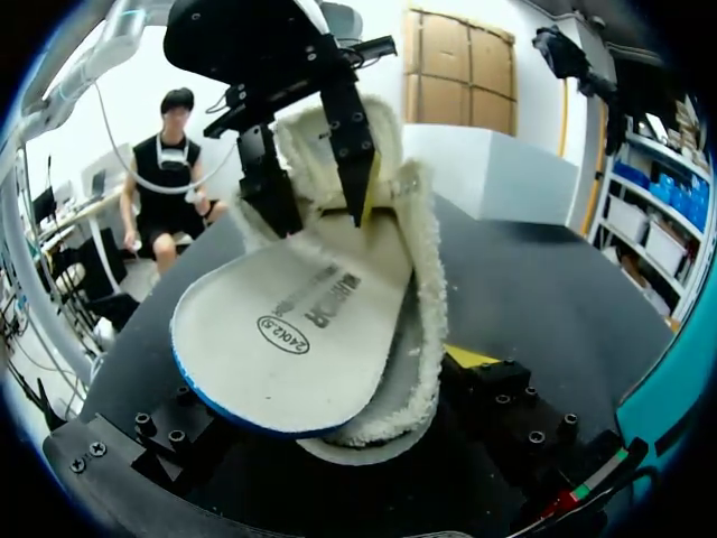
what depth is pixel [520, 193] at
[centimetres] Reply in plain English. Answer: Along the camera's viewing axis, pixel [520, 193] is 32.1 centimetres out.
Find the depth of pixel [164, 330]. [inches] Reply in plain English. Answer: The depth of pixel [164, 330] is 5.1 inches.
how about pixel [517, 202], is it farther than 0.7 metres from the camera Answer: No
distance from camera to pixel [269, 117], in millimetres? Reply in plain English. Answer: The distance from the camera to pixel [269, 117] is 125 millimetres.
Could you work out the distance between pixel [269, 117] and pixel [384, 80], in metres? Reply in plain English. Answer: As the crow flies, pixel [269, 117] to pixel [384, 80] is 1.471 metres.
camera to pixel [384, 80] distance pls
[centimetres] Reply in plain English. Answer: Seen from the camera, pixel [384, 80] lies at a depth of 113.3 centimetres.
